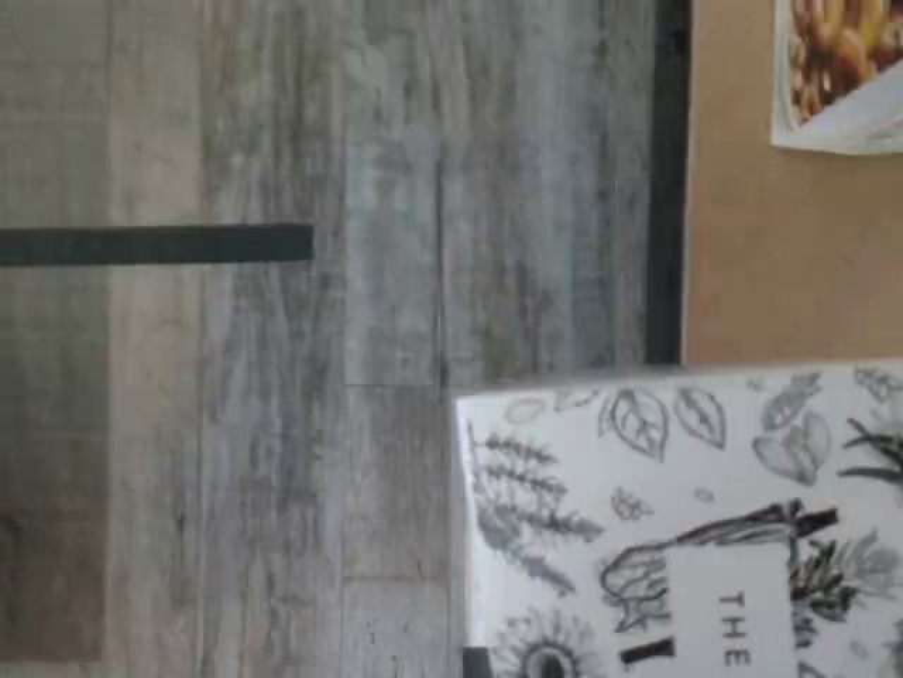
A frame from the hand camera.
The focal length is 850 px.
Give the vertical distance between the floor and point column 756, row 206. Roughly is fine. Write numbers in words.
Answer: eight centimetres
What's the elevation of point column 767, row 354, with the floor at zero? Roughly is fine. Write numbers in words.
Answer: seven centimetres
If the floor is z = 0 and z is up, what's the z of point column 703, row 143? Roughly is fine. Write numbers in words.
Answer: seven centimetres
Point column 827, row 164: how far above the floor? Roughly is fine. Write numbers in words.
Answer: eight centimetres
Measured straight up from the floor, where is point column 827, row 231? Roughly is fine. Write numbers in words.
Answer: eight centimetres
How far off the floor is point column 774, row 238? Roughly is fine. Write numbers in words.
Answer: eight centimetres
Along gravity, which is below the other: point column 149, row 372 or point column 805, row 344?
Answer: point column 149, row 372
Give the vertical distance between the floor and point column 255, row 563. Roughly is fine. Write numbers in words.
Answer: zero centimetres
